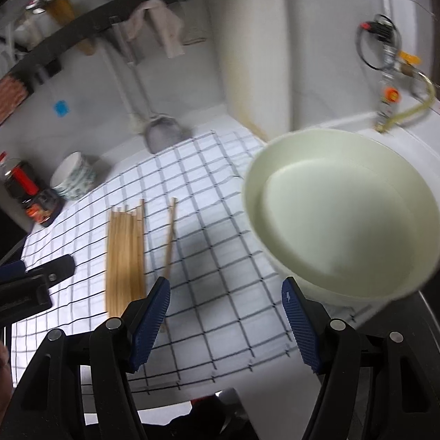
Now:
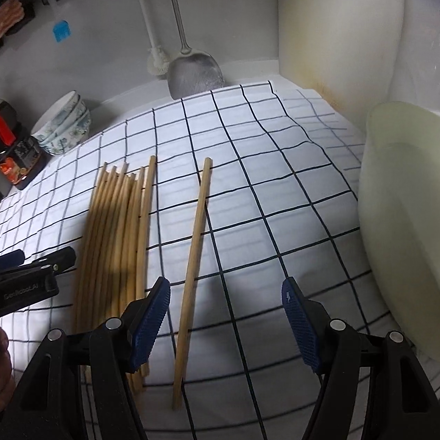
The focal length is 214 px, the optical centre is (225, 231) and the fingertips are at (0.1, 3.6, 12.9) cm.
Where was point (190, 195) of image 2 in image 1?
[166, 221]
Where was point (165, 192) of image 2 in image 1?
[151, 221]
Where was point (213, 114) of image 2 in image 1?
[177, 164]
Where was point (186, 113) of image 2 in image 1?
[160, 165]
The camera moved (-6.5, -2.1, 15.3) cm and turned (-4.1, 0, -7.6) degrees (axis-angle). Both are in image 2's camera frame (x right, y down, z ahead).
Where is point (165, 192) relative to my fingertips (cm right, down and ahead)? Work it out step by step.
In image 1: (151, 221)
Lens distortion: too large to triangulate
Estimated depth: about 21.6 cm
Right of the camera: about -6.3 cm
Down from the camera: about -4.0 cm
From the fingertips = (right, down, depth) - fingertips = (-6.3, -4.0, 21.6) - (0.1, 3.6, 12.9) = (-6.4, -7.6, 8.7) cm
Between the fingers? no
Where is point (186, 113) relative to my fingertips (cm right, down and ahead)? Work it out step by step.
In image 1: (160, 165)
Lens distortion: too large to triangulate
Estimated depth: about 28.0 cm
Right of the camera: about -5.7 cm
Down from the camera: about -17.4 cm
From the fingertips = (right, down, depth) - fingertips = (-5.7, -17.4, 28.0) - (0.1, 3.6, 12.9) = (-5.8, -21.0, 15.1) cm
Between the fingers? no
